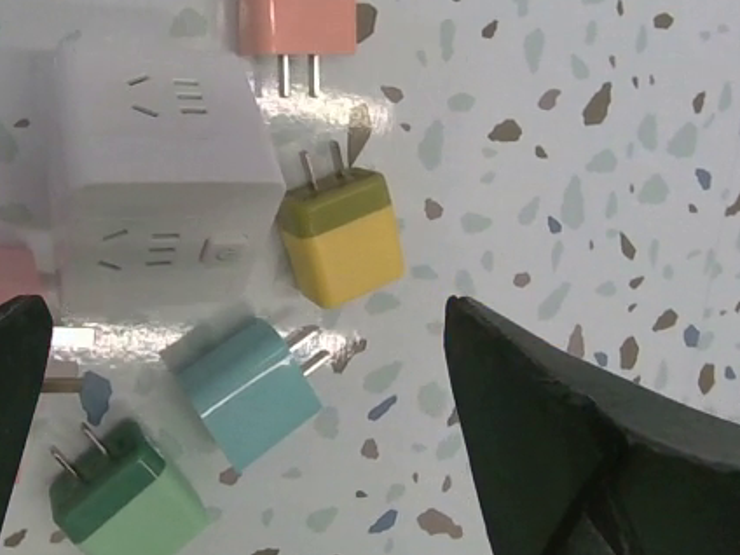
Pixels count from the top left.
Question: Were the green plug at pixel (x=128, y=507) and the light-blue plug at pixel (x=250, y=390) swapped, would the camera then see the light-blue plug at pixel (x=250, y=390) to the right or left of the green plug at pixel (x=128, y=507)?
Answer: left

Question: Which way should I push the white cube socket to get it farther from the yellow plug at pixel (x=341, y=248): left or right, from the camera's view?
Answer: left

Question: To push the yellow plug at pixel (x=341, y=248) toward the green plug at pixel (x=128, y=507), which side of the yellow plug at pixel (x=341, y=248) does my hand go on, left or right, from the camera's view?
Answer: right

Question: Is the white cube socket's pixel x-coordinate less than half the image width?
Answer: yes

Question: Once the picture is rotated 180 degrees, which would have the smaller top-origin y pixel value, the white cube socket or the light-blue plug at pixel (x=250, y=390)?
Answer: the light-blue plug

